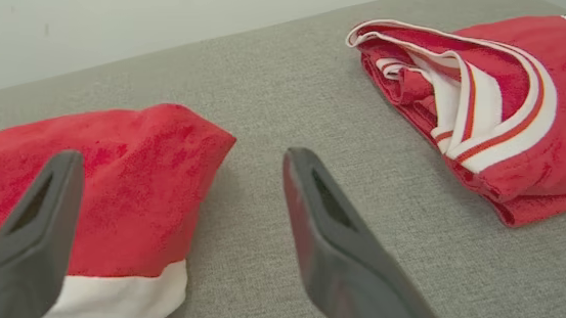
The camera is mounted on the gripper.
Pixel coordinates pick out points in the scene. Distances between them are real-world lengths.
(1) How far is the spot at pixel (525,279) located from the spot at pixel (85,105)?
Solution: My estimate is 31.4 centimeters.
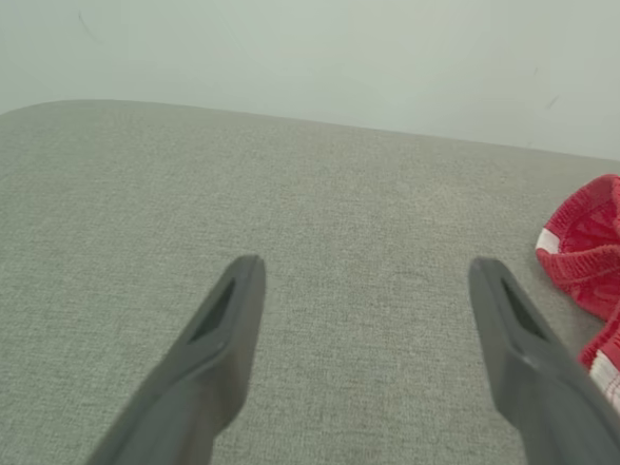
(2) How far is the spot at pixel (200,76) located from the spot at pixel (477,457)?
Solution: My estimate is 58.6 centimeters.
